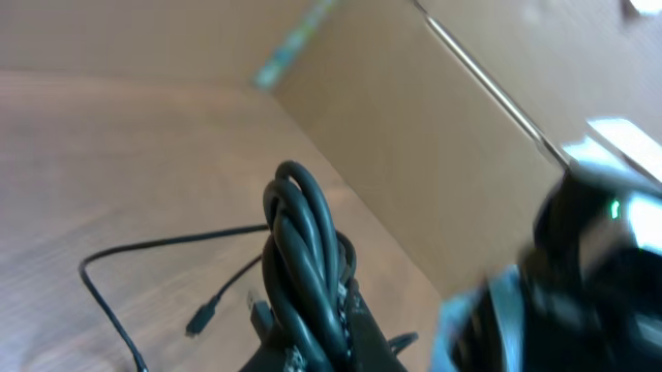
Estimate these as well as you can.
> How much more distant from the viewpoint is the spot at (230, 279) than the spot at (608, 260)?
It's 12.2 inches deeper.
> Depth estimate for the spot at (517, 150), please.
Depth: 30.4 inches.
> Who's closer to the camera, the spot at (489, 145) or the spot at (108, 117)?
The spot at (108, 117) is closer.
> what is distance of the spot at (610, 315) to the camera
The depth is 7.6 inches.
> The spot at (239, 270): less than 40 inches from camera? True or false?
True
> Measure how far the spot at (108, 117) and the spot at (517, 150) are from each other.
It comes to 32.4 inches.
